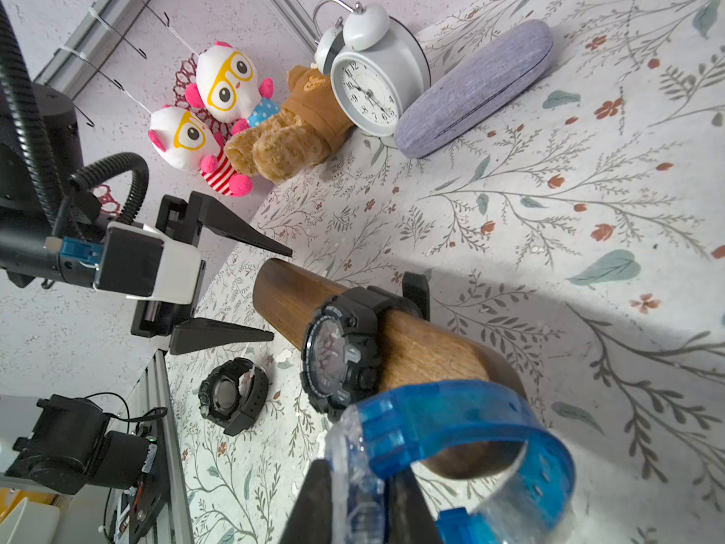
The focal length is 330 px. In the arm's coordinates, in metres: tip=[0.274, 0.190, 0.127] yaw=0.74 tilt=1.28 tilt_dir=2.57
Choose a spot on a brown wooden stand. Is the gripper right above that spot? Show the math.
Brown wooden stand: at (428, 354)
Where the gripper would land: (442, 509)
Error right in the image ≈ 0.011 m, after correcting for the viewing angle (in raw pixels, the point is left of the landing spot)
Error up in the image ≈ 0.049 m
Image right, in the arm's axes = (cos(yaw), sin(yaw)) = (cos(0.74), sin(0.74)) = (0.738, 0.674)
Image up, in the arm's axes = (-sin(yaw), cos(yaw)) = (-0.674, 0.738)
Move = error right × image right + error up × image up = 0.011 × (0.738, 0.674) + 0.049 × (-0.674, 0.738) = (-0.025, 0.044) m
New position = tip + move = (0.274, 0.190) + (-0.025, 0.044) = (0.249, 0.234) m
Distance to move = √((-0.025)² + 0.044²) = 0.051 m
Lined up (within 0.02 m)? 0.051 ≥ 0.02, so no
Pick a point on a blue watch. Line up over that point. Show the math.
Blue watch: at (401, 426)
Where the gripper would land: (442, 509)
Error right in the image ≈ 0.022 m, after correcting for the viewing angle (in raw pixels, the point is left of the landing spot)
Error up in the image ≈ 0.007 m
Image right, in the arm's axes = (cos(yaw), sin(yaw)) = (cos(0.74), sin(0.74)) = (0.738, 0.674)
Image up, in the arm's axes = (-sin(yaw), cos(yaw)) = (-0.674, 0.738)
Move = error right × image right + error up × image up = 0.022 × (0.738, 0.674) + 0.007 × (-0.674, 0.738) = (0.012, 0.020) m
New position = tip + move = (0.274, 0.190) + (0.012, 0.020) = (0.286, 0.210) m
Distance to move = √(0.012² + 0.020²) = 0.023 m
Lined up before moving (within 0.02 m)? 0.023 ≥ 0.02, so no
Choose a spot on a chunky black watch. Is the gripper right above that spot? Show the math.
Chunky black watch: at (342, 360)
Where the gripper would land: (442, 509)
Error right in the image ≈ -0.026 m
Error up in the image ≈ 0.055 m
Image right, in the arm's axes = (cos(yaw), sin(yaw)) = (cos(0.74), sin(0.74)) = (0.738, 0.674)
Image up, in the arm's axes = (-sin(yaw), cos(yaw)) = (-0.674, 0.738)
Move = error right × image right + error up × image up = -0.026 × (0.738, 0.674) + 0.055 × (-0.674, 0.738) = (-0.056, 0.023) m
New position = tip + move = (0.274, 0.190) + (-0.056, 0.023) = (0.218, 0.213) m
Distance to move = √((-0.056)² + 0.023²) = 0.061 m
Lined up (within 0.02 m)? 0.061 ≥ 0.02, so no
